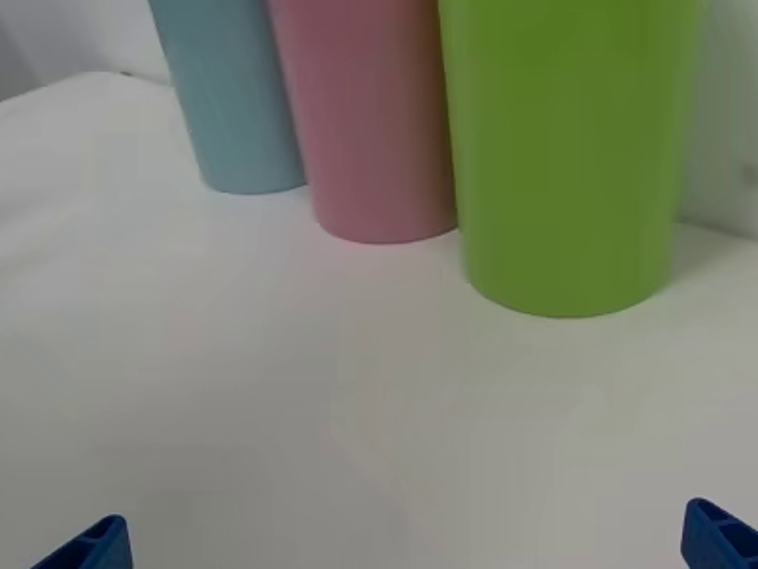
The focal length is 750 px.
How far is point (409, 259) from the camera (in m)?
0.572
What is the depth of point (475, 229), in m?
0.503
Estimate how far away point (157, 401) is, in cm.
46.7
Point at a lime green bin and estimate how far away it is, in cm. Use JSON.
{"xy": [569, 76], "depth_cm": 39.9}
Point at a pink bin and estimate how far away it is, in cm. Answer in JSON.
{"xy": [354, 25], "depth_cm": 49.1}
